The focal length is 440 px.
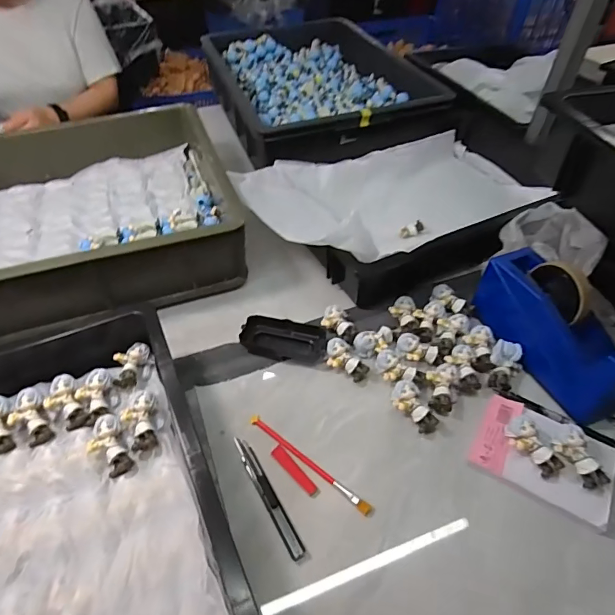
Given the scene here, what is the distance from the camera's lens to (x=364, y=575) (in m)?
0.40

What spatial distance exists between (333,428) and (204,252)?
11.42 inches

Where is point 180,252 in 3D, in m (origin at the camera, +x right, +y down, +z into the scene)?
(-0.172, -0.075, 0.581)

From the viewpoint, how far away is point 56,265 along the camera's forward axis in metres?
0.52

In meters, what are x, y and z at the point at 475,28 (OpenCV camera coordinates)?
(0.828, -1.379, 2.201)

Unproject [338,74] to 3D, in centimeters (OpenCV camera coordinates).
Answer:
(7.4, -56.2, 105.9)

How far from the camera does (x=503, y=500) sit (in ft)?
1.49

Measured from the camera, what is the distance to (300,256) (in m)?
0.73

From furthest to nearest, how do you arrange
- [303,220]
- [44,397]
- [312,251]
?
[312,251] → [303,220] → [44,397]

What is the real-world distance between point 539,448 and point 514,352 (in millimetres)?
128

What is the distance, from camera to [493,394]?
21.12 inches

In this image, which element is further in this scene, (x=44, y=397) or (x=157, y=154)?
(x=157, y=154)

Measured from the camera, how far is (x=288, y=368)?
22.17 inches

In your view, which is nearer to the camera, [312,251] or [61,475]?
[61,475]

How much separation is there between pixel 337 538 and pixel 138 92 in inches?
90.54

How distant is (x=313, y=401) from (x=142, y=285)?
11.30 inches

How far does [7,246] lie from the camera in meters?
0.69

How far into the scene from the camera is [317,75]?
104.8cm

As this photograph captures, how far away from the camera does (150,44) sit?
1974 millimetres

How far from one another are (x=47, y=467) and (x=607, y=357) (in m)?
0.59

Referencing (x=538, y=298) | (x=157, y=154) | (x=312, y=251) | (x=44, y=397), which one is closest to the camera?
(x=44, y=397)

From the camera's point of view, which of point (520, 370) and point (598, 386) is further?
point (520, 370)

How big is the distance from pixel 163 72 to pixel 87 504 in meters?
2.44
